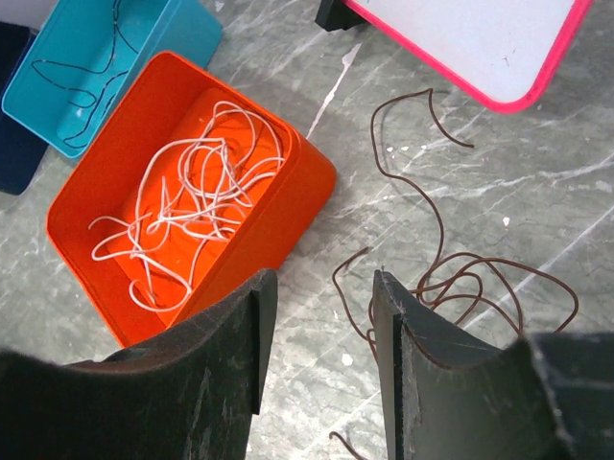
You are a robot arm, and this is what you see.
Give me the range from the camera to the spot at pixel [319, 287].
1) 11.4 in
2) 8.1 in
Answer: 1
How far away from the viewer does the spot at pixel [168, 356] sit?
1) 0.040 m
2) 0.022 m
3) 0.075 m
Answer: 3
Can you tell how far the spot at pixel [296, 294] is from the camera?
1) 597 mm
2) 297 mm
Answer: 2
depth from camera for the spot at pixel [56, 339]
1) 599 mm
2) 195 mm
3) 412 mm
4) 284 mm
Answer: 3
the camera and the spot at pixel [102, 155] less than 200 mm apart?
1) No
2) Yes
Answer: 1
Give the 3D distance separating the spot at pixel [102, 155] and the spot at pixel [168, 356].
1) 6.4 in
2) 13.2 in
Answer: 2
